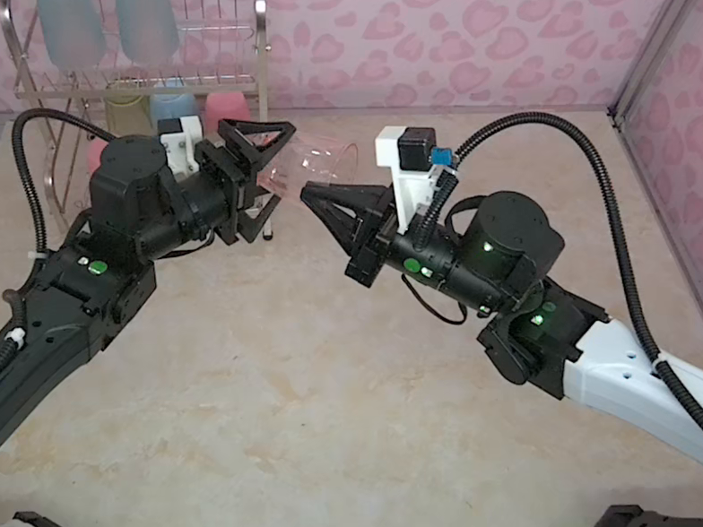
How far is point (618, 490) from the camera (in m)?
0.83
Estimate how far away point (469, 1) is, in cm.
109.0
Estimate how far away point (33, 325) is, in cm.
51.8
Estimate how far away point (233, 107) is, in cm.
102.7
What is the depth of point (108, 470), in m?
0.84
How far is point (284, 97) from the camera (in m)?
1.25
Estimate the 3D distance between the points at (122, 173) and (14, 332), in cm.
14.8
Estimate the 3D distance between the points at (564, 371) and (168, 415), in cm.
53.1
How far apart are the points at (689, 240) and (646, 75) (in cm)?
29.7
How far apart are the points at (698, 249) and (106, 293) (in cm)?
97.9
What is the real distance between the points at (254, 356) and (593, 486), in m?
0.45
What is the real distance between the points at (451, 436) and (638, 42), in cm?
75.4
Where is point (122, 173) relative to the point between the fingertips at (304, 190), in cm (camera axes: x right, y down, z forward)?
-15.7, -1.7, -10.5
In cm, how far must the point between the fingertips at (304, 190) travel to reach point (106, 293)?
21.9
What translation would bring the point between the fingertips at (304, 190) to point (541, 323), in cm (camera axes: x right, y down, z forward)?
19.4, 11.0, -9.8
